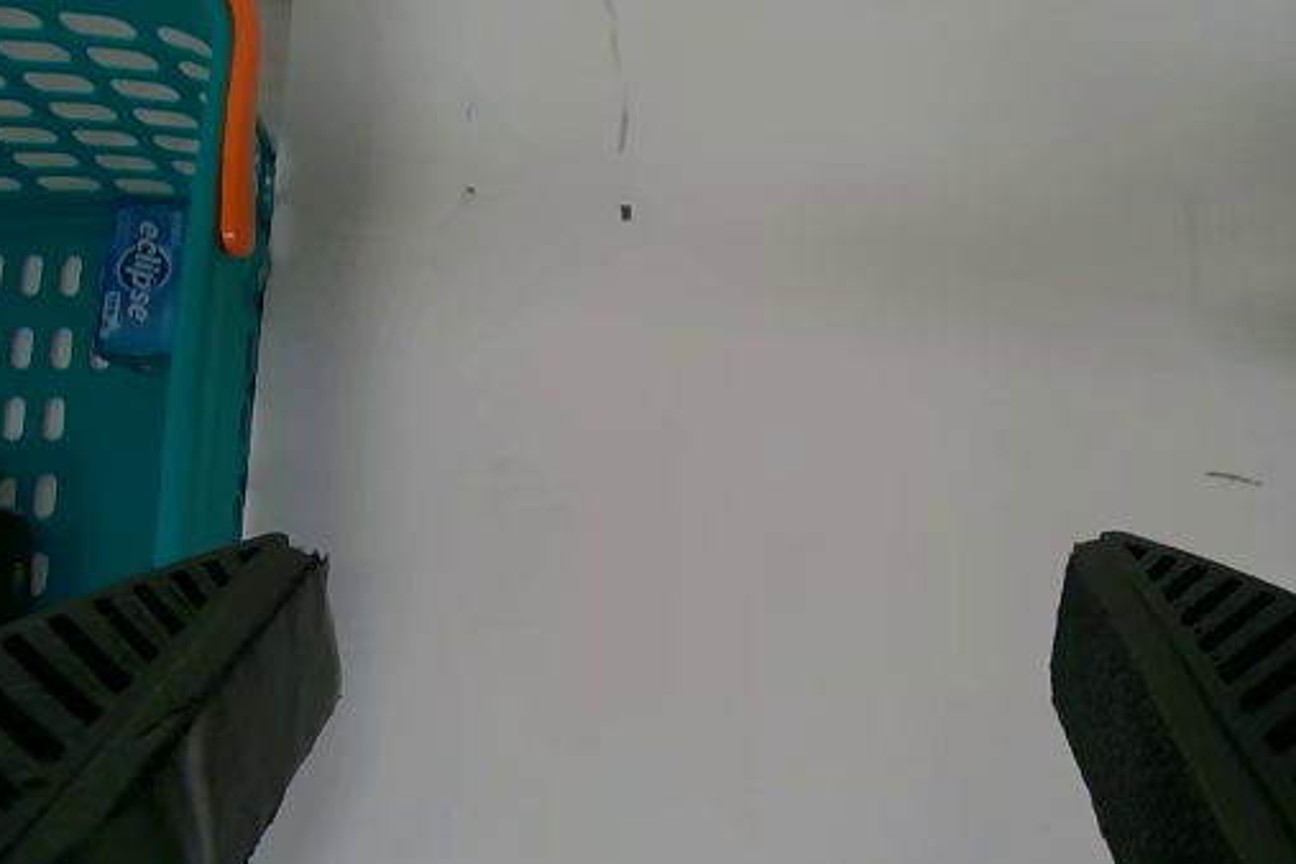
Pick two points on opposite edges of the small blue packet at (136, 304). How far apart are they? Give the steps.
Actual size ≈ 8.0 cm
Endpoints: (129, 366), (150, 203)
Size in pixels = sqrt((150 - 129)^2 + (366 - 203)^2) = 164 px
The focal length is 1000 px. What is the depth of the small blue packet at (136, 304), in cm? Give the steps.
Depth = focal length * actual size / size in pixels = 1000 * 8.0 / 164 = 48.8 cm
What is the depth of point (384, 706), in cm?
34.1
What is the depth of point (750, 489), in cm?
36.8
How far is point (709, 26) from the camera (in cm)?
39.8
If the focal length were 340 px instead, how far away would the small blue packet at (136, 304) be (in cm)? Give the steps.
Depth = focal length * actual size / size in pixels = 340 * 8.0 / 164 = 16.6 cm
